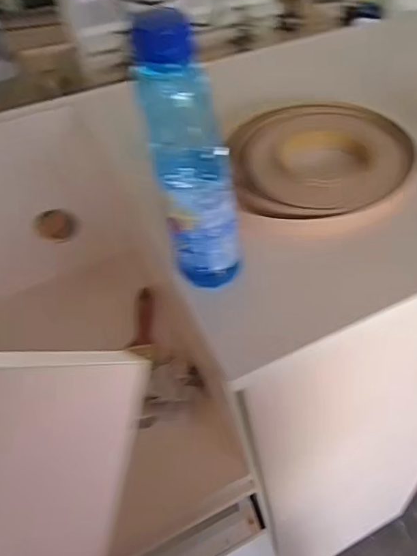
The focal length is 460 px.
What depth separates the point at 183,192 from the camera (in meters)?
0.39

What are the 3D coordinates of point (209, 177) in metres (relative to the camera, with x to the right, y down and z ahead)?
(0.006, -0.074, 0.385)

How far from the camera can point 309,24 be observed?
1707mm

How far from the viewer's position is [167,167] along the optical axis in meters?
0.38

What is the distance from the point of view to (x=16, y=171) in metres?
0.93

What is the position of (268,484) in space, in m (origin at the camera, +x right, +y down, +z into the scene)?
(0.088, 0.303, 0.629)

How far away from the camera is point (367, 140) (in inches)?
20.88

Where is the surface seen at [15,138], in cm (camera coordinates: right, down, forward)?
(-30.4, -21.8, 91.0)

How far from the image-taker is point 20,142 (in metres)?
0.92

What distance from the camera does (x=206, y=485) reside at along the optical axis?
0.67 meters

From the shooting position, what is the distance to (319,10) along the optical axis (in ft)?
6.26

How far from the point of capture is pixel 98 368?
0.846ft
